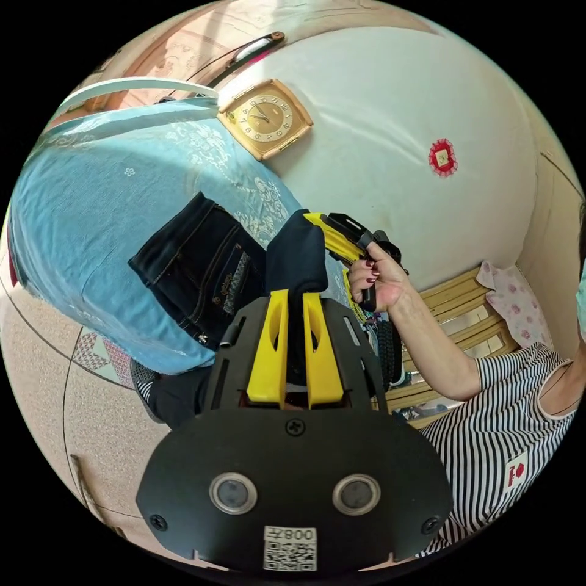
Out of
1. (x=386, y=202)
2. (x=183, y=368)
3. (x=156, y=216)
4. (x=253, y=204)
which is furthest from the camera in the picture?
(x=386, y=202)

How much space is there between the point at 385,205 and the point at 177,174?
1568 mm

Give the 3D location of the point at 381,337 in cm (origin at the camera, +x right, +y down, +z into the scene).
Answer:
(72.4, 33.8, 134.0)

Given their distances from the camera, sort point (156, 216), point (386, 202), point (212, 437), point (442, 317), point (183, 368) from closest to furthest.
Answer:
point (212, 437), point (156, 216), point (183, 368), point (386, 202), point (442, 317)

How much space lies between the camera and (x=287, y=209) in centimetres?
104.8

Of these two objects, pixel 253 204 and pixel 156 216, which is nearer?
pixel 156 216

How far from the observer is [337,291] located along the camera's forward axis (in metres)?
1.34

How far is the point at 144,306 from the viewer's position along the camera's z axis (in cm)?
23.7

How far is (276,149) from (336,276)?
1.12 meters

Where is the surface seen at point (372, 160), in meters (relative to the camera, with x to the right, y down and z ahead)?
(0.580, -1.066, 0.995)

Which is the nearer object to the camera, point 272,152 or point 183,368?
point 183,368

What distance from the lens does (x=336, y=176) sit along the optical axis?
45.22 inches

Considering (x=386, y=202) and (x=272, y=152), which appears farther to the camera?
(x=386, y=202)

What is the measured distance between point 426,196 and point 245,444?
1.91 m

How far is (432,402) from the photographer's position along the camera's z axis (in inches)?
63.71

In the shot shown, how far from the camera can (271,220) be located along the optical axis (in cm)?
81.1

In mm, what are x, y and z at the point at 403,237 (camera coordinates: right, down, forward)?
(1127, -644, 1552)

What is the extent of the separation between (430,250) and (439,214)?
0.50m

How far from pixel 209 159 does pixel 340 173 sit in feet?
3.37

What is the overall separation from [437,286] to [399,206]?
5.484 ft

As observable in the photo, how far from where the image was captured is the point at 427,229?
141.8 cm

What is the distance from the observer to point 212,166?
50.4 cm

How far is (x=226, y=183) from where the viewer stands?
1.857 feet
